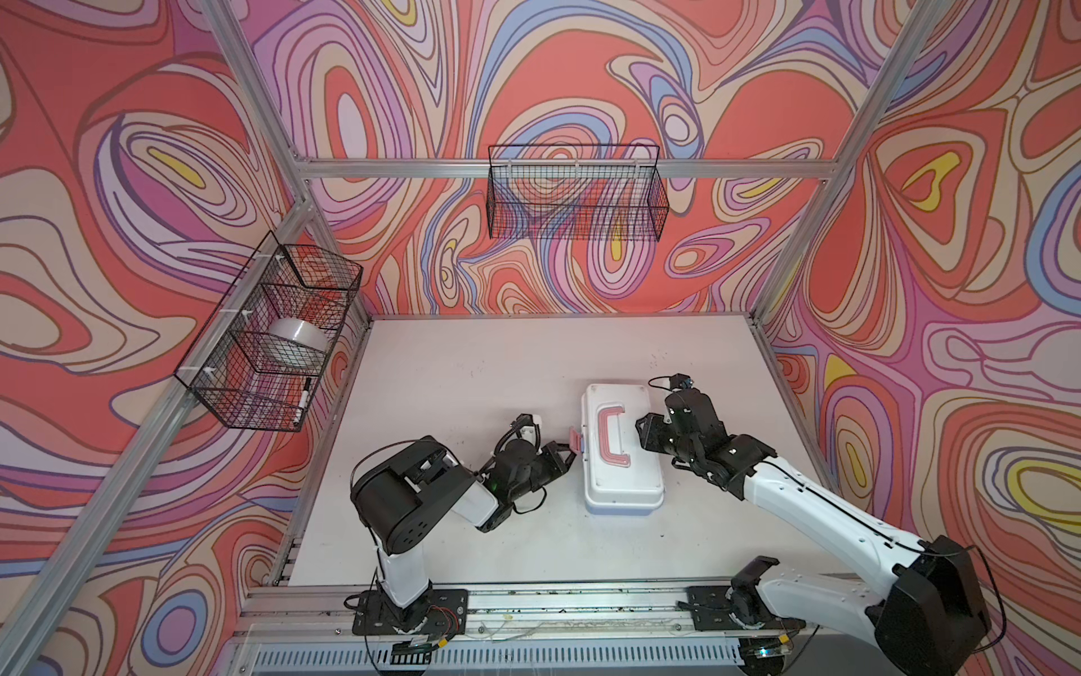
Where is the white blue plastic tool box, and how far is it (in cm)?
(622, 476), 79.0 cm
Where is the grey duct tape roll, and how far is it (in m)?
(307, 333), 0.751 m
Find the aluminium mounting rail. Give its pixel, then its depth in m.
(635, 612), 0.758 m
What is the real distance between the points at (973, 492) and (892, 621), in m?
0.39
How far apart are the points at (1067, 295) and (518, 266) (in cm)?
98.6
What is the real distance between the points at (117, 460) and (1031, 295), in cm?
124.2
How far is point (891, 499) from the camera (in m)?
0.80
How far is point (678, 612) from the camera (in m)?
0.76
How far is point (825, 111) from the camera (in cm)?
84.5
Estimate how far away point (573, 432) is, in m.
0.88
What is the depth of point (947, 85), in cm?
69.3
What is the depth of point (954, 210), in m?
0.67
